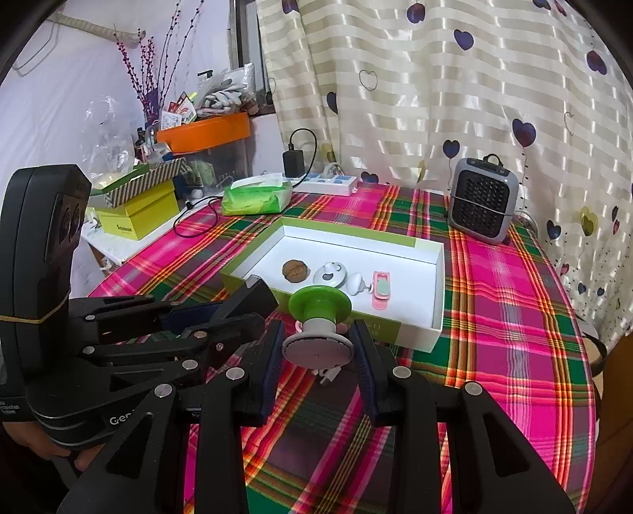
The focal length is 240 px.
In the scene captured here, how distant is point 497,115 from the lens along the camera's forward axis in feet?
1.11

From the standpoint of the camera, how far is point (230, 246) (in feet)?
1.25

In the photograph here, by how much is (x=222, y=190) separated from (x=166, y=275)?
37.8cm

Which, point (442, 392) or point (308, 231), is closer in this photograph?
point (442, 392)

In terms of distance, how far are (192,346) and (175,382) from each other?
0.085 feet

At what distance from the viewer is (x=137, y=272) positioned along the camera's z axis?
0.34 m

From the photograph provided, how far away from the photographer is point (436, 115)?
395mm

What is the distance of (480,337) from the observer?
0.20m

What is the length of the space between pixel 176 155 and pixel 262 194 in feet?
1.13

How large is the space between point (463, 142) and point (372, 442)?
0.56 m

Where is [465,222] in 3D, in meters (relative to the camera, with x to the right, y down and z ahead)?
(0.256, -0.073, 0.353)

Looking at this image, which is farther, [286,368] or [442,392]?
[286,368]

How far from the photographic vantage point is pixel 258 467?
132 millimetres

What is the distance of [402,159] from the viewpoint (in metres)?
0.51

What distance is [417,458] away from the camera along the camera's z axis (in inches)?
1.61

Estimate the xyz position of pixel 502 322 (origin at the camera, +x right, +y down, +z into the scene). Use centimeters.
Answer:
(21.7, 6.6, 21.5)

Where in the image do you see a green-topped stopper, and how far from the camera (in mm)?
(320,312), 116 mm

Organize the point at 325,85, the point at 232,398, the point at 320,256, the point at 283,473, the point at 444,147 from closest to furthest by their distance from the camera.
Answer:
the point at 232,398 < the point at 283,473 < the point at 320,256 < the point at 444,147 < the point at 325,85
